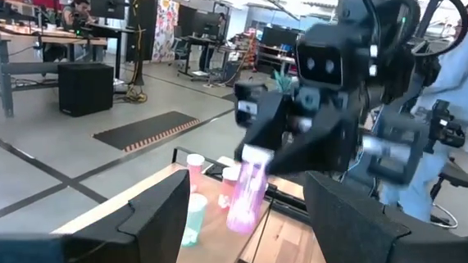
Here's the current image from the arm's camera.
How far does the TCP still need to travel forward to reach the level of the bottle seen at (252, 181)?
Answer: about 7.7 centimeters
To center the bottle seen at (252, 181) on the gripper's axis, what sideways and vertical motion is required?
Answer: right by 0.8 centimeters, down by 4.2 centimeters
